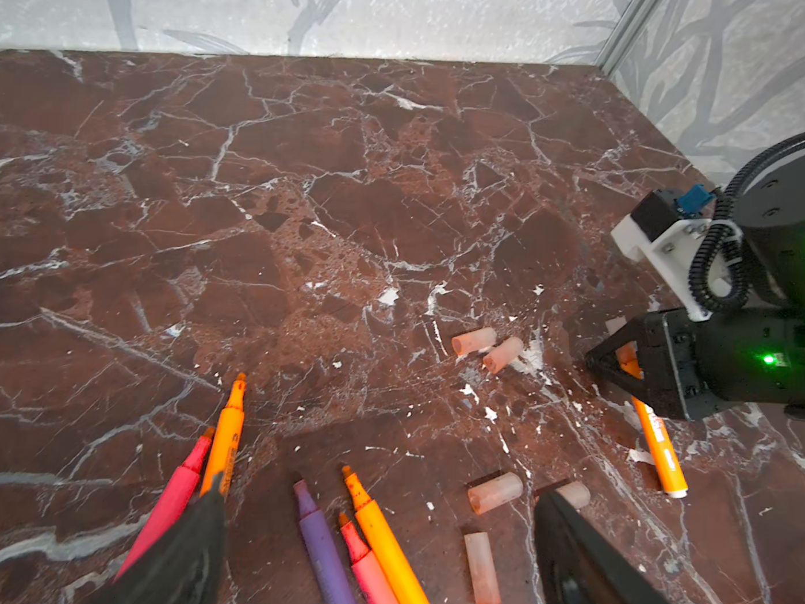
Which of the capped orange pen at (657, 446) or the pink-red pen at (368, 571) has the larger y coordinate if y increases upward in the image?
the capped orange pen
In the camera's view, which direction should the gripper travel to reach the capped orange pen at (657, 446), left or right?
right
Suppose the capped orange pen at (657, 446) and the pink-red pen at (368, 571) switched positions. On which side of the pink-red pen at (368, 571) would the capped orange pen at (657, 446) then be, right or left?
left
Viewing this photo on a small screen that starts at the top and scrolls down, which of the capped orange pen at (657, 446) or the pink-red pen at (368, 571) comes into view first?
the capped orange pen
